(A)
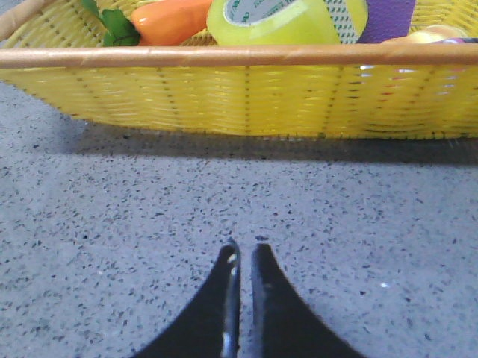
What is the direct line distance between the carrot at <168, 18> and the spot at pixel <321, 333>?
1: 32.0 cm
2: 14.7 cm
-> 1: 32.0 cm
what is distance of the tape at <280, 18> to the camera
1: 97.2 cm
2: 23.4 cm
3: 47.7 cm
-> 2: 23.4 cm
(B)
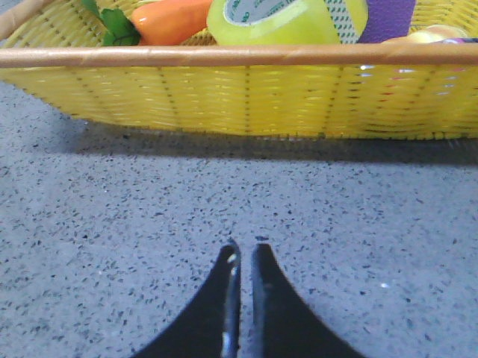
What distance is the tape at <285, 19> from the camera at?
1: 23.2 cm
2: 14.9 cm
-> 1: 23.2 cm
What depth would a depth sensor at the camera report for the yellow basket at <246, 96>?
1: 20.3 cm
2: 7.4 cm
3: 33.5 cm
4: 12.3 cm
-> 1: 20.3 cm
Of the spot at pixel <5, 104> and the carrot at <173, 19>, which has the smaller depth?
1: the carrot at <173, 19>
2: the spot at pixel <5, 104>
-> 2: the spot at pixel <5, 104>
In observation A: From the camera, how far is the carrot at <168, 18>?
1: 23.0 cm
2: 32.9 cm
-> 2: 32.9 cm
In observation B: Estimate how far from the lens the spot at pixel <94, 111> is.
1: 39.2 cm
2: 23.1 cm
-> 2: 23.1 cm
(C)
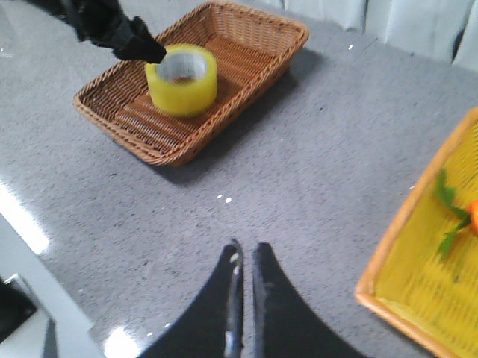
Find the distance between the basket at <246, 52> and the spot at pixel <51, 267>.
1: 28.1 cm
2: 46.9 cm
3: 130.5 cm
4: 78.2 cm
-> 2: 46.9 cm
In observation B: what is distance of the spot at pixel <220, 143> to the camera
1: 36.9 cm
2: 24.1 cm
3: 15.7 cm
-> 2: 24.1 cm
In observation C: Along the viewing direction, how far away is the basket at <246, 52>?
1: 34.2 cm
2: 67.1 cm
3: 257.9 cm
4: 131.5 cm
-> 2: 67.1 cm
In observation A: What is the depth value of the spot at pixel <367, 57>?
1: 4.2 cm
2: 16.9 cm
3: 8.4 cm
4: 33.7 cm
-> 2: 16.9 cm
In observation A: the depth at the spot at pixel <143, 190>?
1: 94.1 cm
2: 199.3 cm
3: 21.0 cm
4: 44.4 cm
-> 3: 21.0 cm
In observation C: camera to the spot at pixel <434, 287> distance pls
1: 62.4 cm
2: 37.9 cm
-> 2: 37.9 cm
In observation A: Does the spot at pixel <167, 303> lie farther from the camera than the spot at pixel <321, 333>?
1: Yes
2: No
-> 1: Yes
